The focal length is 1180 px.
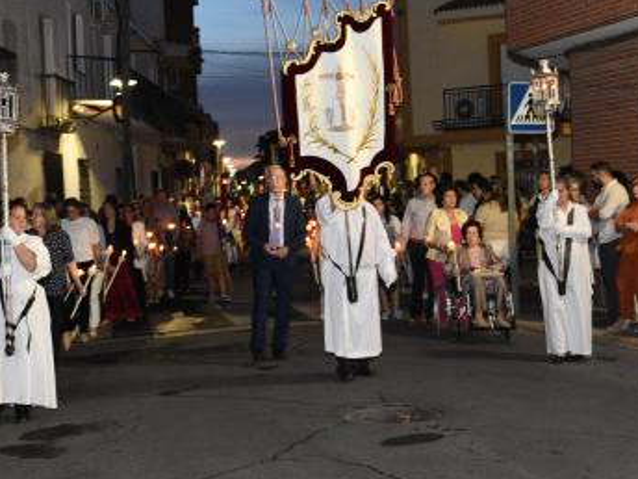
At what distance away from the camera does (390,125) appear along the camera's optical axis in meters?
11.6

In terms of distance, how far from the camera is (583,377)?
9.98m

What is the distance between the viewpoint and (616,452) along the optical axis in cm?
708

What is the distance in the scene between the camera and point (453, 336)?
13.1 m

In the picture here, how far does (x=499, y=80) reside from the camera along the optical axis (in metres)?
33.8

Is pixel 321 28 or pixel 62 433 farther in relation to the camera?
pixel 321 28

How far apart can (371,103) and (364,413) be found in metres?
4.09

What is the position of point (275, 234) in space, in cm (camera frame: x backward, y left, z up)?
(-1160, 43, 5)

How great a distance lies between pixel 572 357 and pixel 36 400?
16.2 feet

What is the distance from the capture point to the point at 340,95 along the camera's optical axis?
38.2ft

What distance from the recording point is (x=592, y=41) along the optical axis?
16.6m

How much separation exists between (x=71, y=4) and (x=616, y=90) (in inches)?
616

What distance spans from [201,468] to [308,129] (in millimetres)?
5224

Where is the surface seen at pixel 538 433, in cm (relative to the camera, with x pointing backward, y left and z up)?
(-764, -142, -125)

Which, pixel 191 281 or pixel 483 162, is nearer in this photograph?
pixel 191 281

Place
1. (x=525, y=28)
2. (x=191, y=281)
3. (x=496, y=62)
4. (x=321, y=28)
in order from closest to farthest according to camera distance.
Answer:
(x=321, y=28), (x=525, y=28), (x=191, y=281), (x=496, y=62)

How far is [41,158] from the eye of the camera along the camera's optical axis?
81.0 feet

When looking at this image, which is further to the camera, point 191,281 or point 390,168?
point 191,281

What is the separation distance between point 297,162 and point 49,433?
162 inches

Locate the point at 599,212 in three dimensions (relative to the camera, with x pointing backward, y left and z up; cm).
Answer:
(-1323, -315, 30)

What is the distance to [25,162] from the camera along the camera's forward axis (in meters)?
23.4

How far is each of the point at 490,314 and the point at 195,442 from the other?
586cm

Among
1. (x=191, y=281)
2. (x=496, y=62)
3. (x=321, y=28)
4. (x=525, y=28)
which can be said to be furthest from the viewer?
(x=496, y=62)
